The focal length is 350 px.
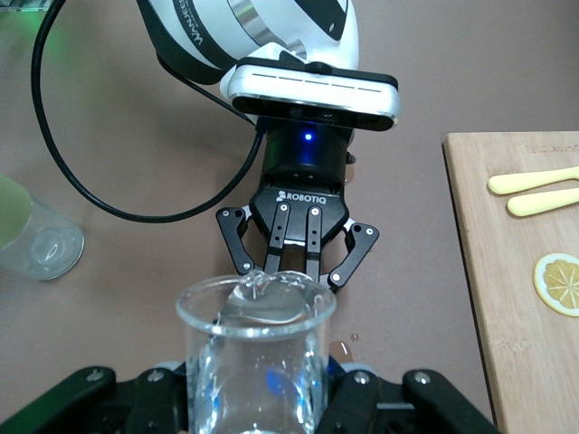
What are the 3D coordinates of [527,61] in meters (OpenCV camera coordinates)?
(0.323, -0.214, 0.474)

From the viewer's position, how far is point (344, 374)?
11.8 centimetres

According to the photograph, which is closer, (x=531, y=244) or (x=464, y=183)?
(x=531, y=244)

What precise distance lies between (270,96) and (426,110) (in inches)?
11.98

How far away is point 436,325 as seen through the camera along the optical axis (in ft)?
1.09

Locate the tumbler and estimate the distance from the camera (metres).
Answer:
(256,362), 0.114 metres

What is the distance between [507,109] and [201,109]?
0.40 meters

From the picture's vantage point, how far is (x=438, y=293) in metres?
0.35

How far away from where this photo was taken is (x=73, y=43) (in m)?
0.55

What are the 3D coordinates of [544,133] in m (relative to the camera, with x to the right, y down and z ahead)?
(0.292, -0.099, 0.401)

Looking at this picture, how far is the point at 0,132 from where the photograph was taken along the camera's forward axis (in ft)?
1.55

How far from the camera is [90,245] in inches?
15.40

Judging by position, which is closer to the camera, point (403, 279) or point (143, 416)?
point (143, 416)

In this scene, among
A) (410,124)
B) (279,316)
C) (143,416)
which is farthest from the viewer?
(410,124)

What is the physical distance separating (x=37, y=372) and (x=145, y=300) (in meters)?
0.12

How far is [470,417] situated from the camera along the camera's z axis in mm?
95

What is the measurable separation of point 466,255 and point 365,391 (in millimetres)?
293

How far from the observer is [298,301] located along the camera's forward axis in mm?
152

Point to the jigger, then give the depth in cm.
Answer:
(262,307), 15.3 cm
